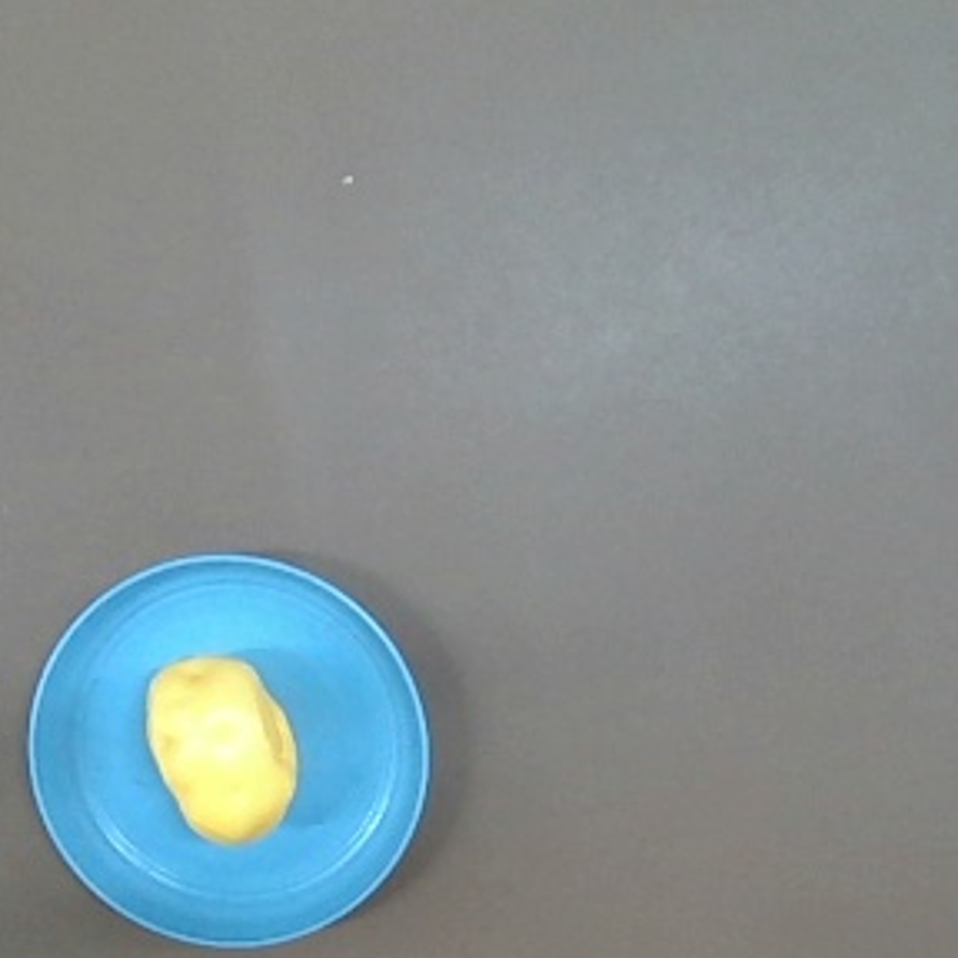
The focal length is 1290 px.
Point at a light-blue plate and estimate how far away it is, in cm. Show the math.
Position in the image: (320, 653)
Opposite edges: (31, 751), (427, 751)
Span in pixels = 427 − 31 = 396 px
Actual span ≈ 19.6 cm
Depth = focal length × actual span ÷ span in pixels = 1290 × 19.6 ÷ 396 = 63.8 cm
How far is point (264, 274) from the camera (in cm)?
61.7
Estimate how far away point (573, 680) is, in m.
0.64
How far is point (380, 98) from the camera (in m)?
0.60
